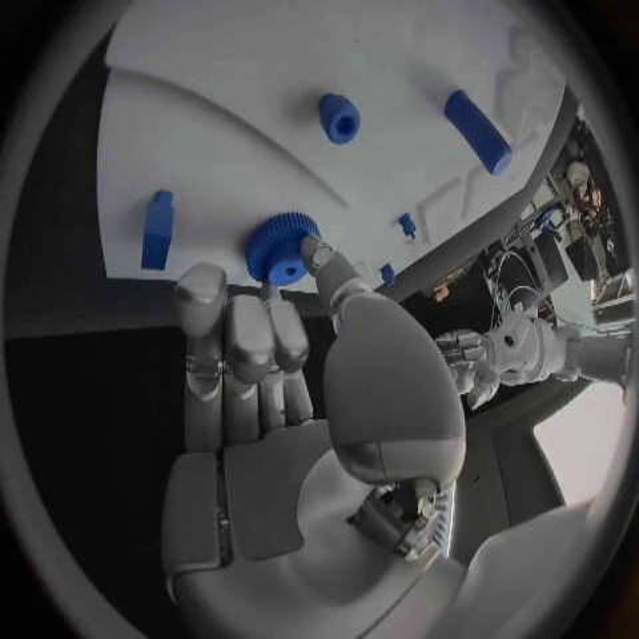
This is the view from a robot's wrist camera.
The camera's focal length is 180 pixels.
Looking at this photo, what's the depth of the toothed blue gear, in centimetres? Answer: 11.9
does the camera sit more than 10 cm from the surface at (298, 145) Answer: no
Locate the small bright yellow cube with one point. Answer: small bright yellow cube not visible
